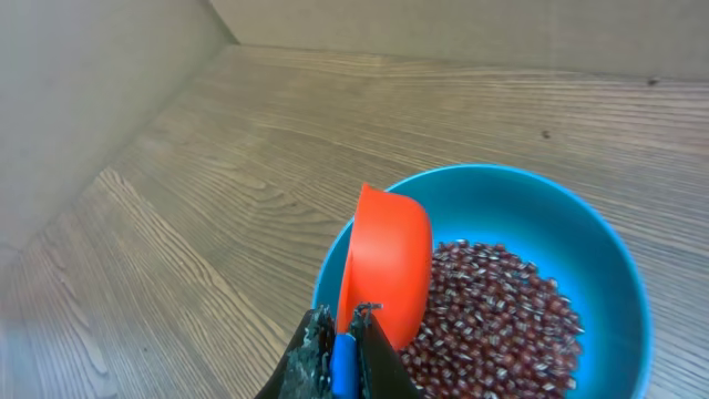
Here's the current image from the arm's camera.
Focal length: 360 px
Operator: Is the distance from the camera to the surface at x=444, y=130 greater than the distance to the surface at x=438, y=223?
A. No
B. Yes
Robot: B
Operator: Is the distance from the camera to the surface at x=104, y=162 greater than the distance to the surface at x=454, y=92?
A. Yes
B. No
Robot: A
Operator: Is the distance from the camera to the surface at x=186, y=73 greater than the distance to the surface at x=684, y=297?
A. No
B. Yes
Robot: B
